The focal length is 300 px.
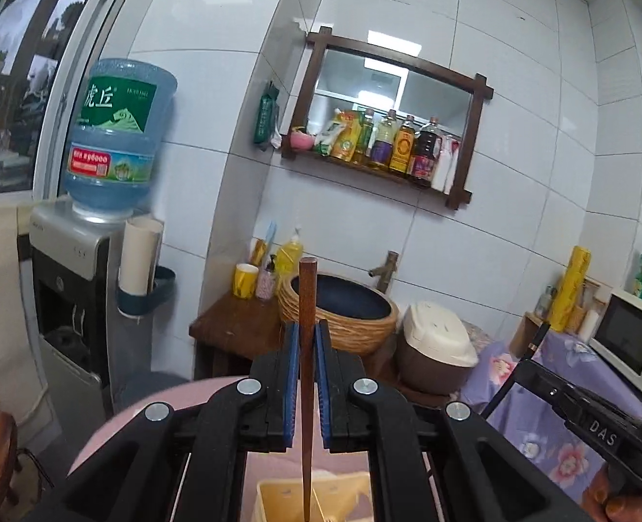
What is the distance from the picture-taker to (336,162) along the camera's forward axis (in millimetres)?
1001

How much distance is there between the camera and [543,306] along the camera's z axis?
106.6 centimetres

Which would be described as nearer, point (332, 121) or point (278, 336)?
point (278, 336)

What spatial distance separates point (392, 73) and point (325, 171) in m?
0.49

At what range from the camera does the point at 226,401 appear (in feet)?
0.23

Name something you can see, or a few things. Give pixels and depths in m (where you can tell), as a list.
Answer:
- water dispenser (78,268)
- brown wooden chopstick (307,379): 0.117 m

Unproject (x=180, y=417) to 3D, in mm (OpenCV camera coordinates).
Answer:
(-38, 44, 68)

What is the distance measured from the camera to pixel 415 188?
107.6 cm

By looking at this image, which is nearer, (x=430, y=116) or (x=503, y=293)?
(x=430, y=116)

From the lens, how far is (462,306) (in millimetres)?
1163

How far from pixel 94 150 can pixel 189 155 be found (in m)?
0.28

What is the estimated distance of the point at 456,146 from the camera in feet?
3.28

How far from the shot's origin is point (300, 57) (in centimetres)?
98.6

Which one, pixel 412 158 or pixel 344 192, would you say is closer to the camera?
pixel 412 158

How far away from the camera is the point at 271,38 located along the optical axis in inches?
26.26

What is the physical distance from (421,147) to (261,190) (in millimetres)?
613

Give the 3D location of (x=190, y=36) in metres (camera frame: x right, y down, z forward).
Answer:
(-0.383, -0.672, 0.641)

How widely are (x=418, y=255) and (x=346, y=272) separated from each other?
29.3cm
